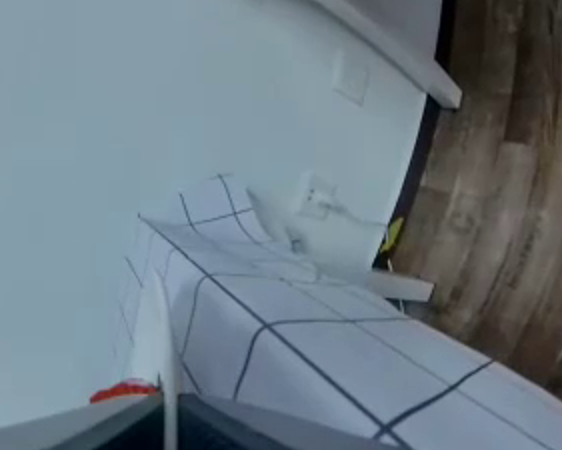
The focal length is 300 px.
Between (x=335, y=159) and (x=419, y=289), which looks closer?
(x=335, y=159)

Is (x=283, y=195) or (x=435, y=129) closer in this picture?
(x=283, y=195)

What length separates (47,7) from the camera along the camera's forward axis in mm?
275

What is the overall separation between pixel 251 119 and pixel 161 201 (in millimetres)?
205

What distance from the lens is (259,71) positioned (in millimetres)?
487

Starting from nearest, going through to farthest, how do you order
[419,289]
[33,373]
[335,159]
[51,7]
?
1. [51,7]
2. [33,373]
3. [335,159]
4. [419,289]

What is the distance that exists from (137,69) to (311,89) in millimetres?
314

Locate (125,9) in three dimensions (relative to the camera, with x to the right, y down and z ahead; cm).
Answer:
(-19.6, -31.6, 34.0)

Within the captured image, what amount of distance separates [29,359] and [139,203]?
0.353 meters

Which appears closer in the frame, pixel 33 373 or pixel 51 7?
pixel 51 7

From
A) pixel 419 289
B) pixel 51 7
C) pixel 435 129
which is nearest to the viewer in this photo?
pixel 51 7

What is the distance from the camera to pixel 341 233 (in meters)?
0.702

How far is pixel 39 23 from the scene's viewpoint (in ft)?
0.903

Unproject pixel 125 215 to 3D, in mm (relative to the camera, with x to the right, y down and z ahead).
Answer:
(-235, -18, 418)

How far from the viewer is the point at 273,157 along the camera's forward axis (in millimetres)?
545

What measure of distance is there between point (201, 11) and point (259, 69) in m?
0.132

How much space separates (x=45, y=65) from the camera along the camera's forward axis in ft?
0.972

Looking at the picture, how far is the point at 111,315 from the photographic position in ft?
1.455

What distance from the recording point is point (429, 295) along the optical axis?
0.740 metres

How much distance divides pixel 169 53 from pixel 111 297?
0.404 m

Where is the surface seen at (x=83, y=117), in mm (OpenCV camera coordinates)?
(-264, -159, 346)

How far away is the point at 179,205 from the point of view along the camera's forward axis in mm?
408

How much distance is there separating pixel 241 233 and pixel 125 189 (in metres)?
0.189
